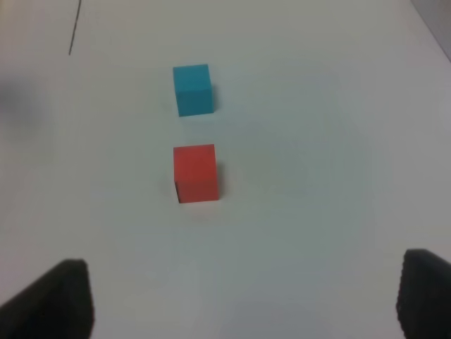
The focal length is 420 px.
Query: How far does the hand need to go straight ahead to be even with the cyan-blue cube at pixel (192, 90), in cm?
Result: 35.9 cm
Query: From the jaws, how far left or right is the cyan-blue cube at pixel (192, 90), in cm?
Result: left: 3.7 cm
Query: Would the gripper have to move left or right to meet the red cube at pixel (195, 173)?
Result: left
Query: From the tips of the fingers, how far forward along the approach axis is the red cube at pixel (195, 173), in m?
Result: 0.260 m
